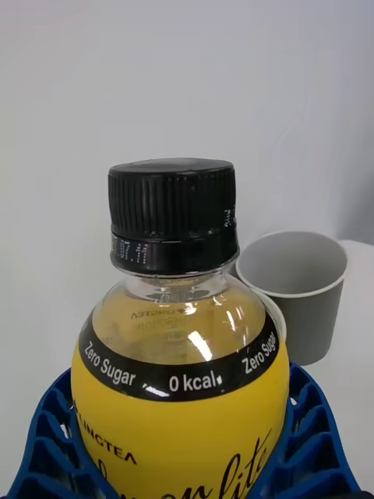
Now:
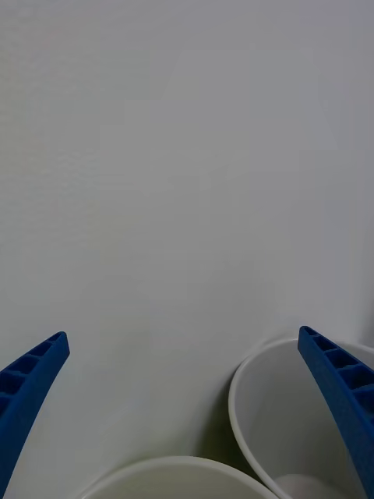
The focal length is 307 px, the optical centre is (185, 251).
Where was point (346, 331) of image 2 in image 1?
[316, 230]
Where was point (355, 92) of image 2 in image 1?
[287, 82]
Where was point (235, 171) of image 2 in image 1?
[218, 154]
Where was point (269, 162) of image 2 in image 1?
[236, 143]
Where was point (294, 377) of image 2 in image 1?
[272, 256]
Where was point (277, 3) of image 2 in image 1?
[226, 64]
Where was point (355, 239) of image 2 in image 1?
[309, 169]
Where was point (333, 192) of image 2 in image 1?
[282, 145]
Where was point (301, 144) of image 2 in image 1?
[254, 127]
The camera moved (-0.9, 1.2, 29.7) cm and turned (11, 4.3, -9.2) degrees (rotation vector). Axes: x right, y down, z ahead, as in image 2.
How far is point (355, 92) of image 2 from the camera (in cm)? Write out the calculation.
Same point in image 1: (287, 82)
Lens distortion: small
Without the rotation = (287, 82) rotated by (-11, -4.3, 9.2) degrees = (274, 169)
Parallax in x = 274 - 355 = -81 px
Pixels from centre = 274 - 185 = 89 px
Depth = (focal length * move right - pixels from centre * move ahead) / parallax = (307 * (-0.9) - 89 * 29.7) / (-81) = (-276.3 - 2643.3) / (-81) = -2919.6 / (-81) = 36.0 cm
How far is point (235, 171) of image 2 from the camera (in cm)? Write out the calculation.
Same point in image 1: (218, 154)
Lens distortion: small
Without the rotation = (218, 154) rotated by (-11, -4.3, 9.2) degrees = (204, 220)
Parallax in y = 220 - 171 = 49 px
Pixels from centre = 220 - 251 = -31 px
Depth = (focal length * move down - pixels from centre * move ahead) / parallax = (307 * 1.2 - (-31) * 29.7) / 49 = (368.4 - (-920.7)) / 49 = 1289.1 / 49 = 26.3 cm
